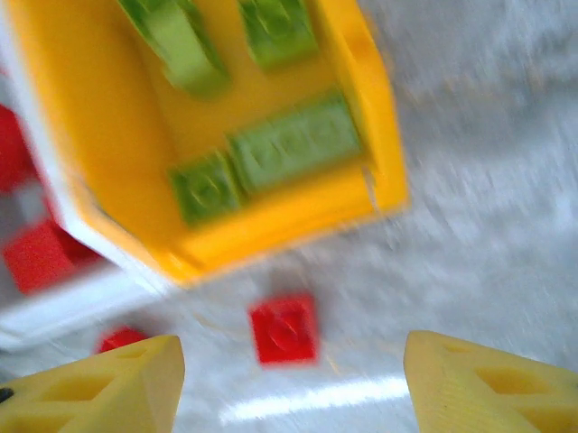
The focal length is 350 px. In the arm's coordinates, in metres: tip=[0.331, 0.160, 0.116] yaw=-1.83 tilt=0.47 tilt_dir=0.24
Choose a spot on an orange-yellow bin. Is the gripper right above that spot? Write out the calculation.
Orange-yellow bin: at (374, 117)
Spot straight below the gripper: (338, 274)
Error right in the image: about 0.022 m
Error up in the image: about 0.067 m
Image right, in the arm's axes = (cos(yaw), sin(yaw)) = (cos(-1.83), sin(-1.83)) = (-0.256, -0.967)
Image up, in the arm's axes = (-sin(yaw), cos(yaw)) = (0.967, -0.256)
Move = error right * image right + error up * image up = 0.022 * (-0.256, -0.967) + 0.067 * (0.967, -0.256) = (0.059, -0.038) m
Goal = tip + move = (0.331, 0.160) + (0.059, -0.038) = (0.390, 0.122) m
Distance to move = sqrt(0.059^2 + (-0.038)^2) = 0.070 m
Lined up (within 0.02 m)? 0.070 >= 0.02, so no
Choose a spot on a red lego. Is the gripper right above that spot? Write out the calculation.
Red lego: at (285, 330)
Spot straight below the gripper: (338, 274)
Error right in the image: about -0.025 m
Error up in the image: about -0.025 m
Image right, in the arm's axes = (cos(yaw), sin(yaw)) = (cos(-1.83), sin(-1.83)) = (-0.256, -0.967)
Image up, in the arm's axes = (-sin(yaw), cos(yaw)) = (0.967, -0.256)
Move = error right * image right + error up * image up = -0.025 * (-0.256, -0.967) + (-0.025) * (0.967, -0.256) = (-0.018, 0.031) m
Goal = tip + move = (0.331, 0.160) + (-0.018, 0.031) = (0.313, 0.191) m
Distance to move = sqrt((-0.018)^2 + 0.031^2) = 0.036 m
Lined up (within 0.02 m)? 0.036 >= 0.02, so no
